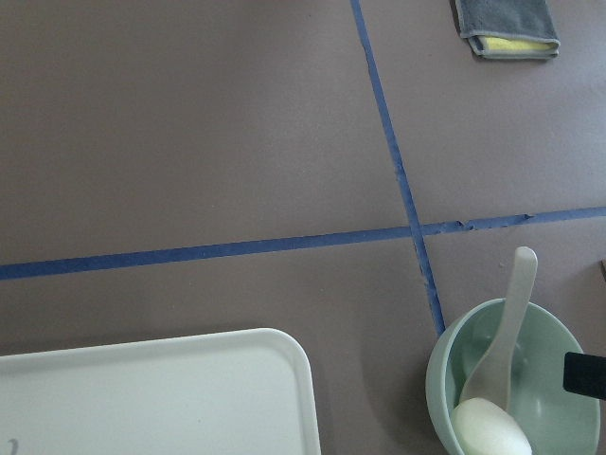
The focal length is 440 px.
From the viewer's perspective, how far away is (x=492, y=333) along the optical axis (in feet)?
1.14

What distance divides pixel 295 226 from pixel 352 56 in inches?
7.38

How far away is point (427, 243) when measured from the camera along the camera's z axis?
390 millimetres

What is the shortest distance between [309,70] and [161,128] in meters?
0.15

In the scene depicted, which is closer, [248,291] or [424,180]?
[248,291]

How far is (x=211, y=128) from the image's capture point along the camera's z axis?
0.36 m

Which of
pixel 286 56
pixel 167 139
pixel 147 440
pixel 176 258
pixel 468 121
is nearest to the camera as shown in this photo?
pixel 147 440

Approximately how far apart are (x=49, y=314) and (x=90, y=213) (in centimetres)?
7.3

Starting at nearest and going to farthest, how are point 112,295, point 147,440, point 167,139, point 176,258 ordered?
point 147,440 → point 112,295 → point 176,258 → point 167,139

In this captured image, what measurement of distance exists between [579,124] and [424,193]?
238 mm

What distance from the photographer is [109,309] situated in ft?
0.98

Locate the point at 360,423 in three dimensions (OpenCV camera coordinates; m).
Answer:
(0.042, 0.142, 0.325)

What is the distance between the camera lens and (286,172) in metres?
0.37

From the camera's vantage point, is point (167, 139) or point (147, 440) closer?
point (147, 440)

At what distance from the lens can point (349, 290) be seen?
35.4cm

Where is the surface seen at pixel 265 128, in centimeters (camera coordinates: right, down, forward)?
(-3.2, -8.7, 37.6)

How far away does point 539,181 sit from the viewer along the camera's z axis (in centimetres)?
45.1

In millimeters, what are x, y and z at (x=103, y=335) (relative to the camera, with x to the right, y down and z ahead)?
(-133, 70, 292)

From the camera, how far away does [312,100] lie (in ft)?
1.31

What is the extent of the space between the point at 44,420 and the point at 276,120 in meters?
0.27

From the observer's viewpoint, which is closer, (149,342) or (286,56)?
(149,342)

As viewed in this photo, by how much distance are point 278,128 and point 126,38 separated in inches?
5.67

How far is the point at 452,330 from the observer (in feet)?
1.02
